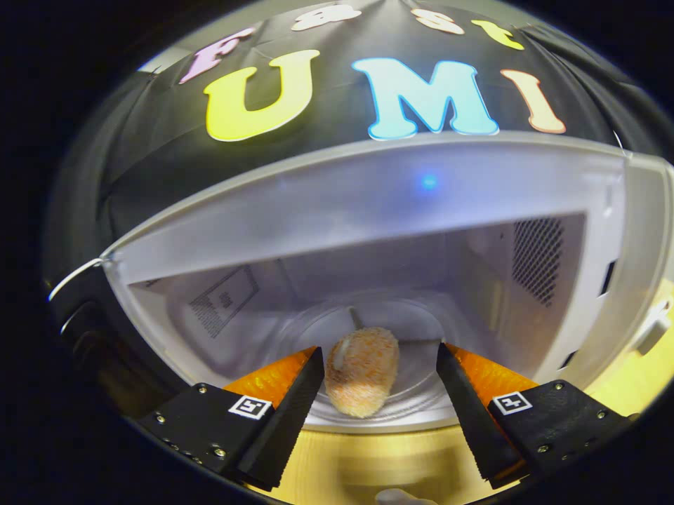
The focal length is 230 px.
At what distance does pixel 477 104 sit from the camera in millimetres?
370

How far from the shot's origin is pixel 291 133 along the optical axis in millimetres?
443

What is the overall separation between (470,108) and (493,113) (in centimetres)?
7.0

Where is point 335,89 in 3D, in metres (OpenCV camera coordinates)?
(-0.027, -0.440, 0.404)

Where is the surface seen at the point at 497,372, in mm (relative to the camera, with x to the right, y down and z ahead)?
(81, 73, 80)

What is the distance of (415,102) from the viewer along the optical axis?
0.396 metres

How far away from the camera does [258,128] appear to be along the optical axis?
16.88 inches

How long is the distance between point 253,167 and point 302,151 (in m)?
0.125

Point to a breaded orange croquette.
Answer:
[361, 369]

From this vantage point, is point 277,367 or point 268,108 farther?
point 268,108

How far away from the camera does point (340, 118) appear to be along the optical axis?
0.426m

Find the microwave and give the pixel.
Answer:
[361,203]

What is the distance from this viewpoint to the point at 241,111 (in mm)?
417

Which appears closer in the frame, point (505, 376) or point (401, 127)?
point (505, 376)

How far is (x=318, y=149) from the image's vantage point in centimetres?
45.0

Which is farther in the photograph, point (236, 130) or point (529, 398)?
point (236, 130)

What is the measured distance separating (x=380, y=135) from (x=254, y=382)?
51.5 cm

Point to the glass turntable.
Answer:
(412, 403)

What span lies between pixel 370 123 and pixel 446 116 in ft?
0.627

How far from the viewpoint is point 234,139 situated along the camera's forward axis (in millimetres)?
437
